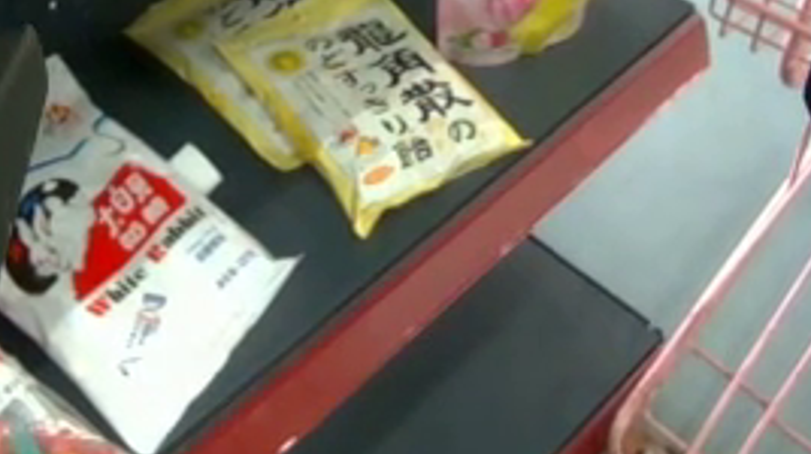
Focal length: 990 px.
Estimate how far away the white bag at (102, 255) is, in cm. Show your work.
Actual size ≈ 11.4 cm
Edge pixels: (34, 334), (173, 174)
Size in the image = √((173 − 34)² + (334 − 174)²) = 212 px
Depth = focal length × actual size / size in the image = 990 × 11.4 / 212 = 53.2 cm
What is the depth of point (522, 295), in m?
0.984
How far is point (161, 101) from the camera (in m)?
0.669
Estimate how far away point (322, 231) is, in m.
0.592
